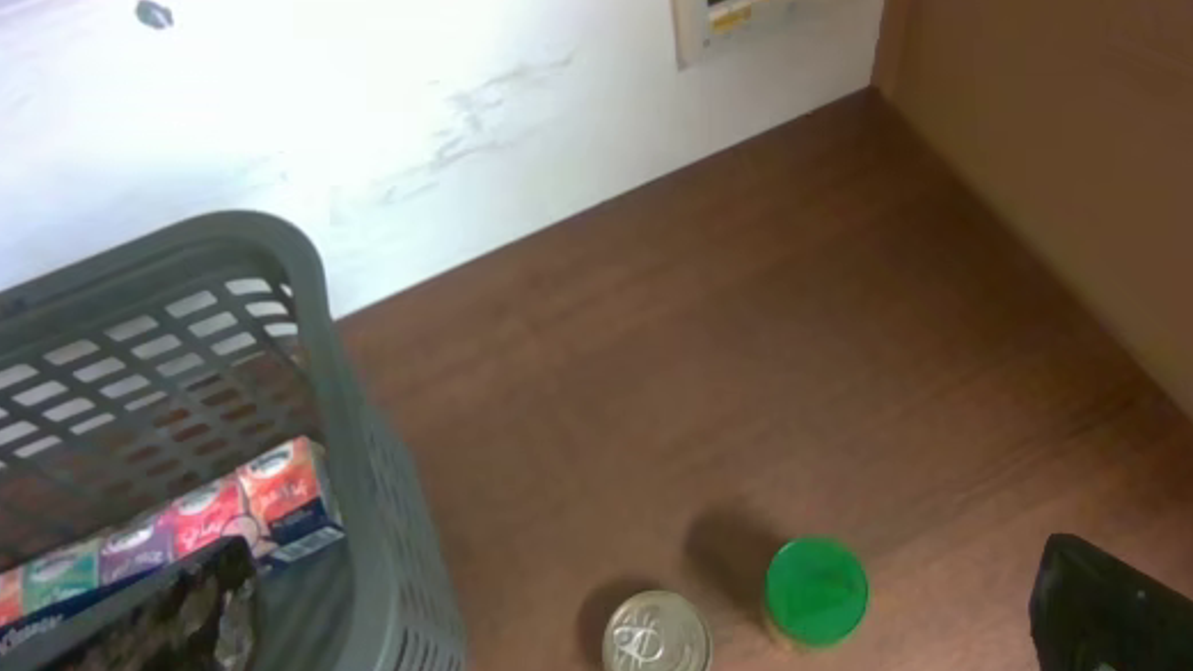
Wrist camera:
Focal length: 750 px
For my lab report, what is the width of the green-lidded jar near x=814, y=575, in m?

0.065

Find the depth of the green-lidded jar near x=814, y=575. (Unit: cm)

48.1

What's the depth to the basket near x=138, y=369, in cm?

46.5

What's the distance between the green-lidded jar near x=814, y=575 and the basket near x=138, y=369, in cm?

45.0

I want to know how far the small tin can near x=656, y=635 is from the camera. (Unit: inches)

20.4

